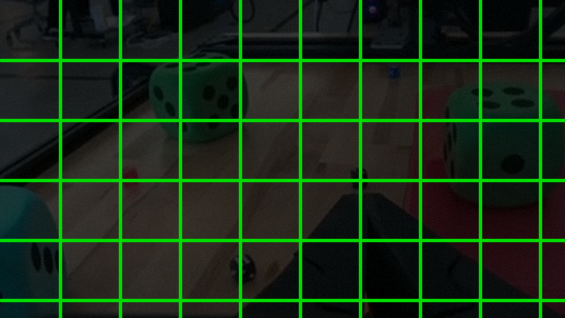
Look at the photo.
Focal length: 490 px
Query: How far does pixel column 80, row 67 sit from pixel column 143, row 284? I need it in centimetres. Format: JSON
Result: {"answer_cm": 388.5}
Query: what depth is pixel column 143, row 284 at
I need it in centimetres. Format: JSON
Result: {"answer_cm": 34.6}
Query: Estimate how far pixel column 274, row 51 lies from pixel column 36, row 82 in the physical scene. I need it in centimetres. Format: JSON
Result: {"answer_cm": 334.5}
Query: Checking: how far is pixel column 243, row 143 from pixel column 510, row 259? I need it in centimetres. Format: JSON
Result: {"answer_cm": 29.5}
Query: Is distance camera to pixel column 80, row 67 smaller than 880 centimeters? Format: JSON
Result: {"answer": true}
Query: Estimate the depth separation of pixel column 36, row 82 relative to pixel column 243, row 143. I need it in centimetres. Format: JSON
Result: {"answer_cm": 308.6}
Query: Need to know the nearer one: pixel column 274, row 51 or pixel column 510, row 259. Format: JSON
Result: {"answer": "pixel column 510, row 259"}
